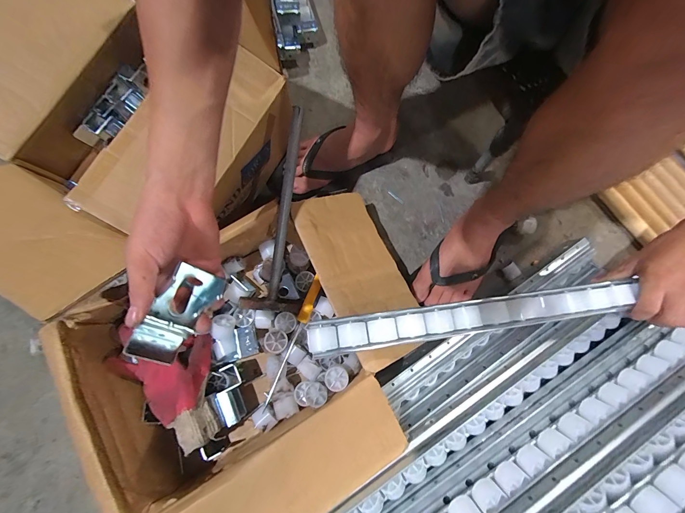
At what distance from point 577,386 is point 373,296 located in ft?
1.041

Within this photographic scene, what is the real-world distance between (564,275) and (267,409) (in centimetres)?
53.5

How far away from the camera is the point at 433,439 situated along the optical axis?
419 mm

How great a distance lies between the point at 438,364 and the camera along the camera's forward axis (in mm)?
472

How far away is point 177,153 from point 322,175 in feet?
1.025

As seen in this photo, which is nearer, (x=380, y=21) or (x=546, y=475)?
(x=380, y=21)

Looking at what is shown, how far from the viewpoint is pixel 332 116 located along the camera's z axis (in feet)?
2.078

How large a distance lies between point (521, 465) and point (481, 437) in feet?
0.181

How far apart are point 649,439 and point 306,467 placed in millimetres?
397

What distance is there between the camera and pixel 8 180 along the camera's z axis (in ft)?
1.472

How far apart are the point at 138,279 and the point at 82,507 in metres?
0.458

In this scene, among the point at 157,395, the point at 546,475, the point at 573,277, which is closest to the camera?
the point at 546,475

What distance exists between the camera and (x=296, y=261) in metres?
0.500

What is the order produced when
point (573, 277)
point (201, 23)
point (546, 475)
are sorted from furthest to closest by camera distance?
point (573, 277) > point (546, 475) > point (201, 23)

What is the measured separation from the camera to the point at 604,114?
0.208 meters

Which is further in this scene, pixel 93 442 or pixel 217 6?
pixel 93 442

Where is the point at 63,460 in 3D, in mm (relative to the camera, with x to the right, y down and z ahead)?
(-434, 318, 472)

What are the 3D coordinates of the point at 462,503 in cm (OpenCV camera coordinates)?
(14.8, 30.3, 37.3)

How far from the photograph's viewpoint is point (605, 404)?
15.60 inches

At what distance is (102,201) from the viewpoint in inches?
15.52

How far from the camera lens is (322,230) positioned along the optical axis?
0.455 m

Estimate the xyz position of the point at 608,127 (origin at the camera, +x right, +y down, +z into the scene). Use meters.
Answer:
(0.184, -0.089, 0.210)
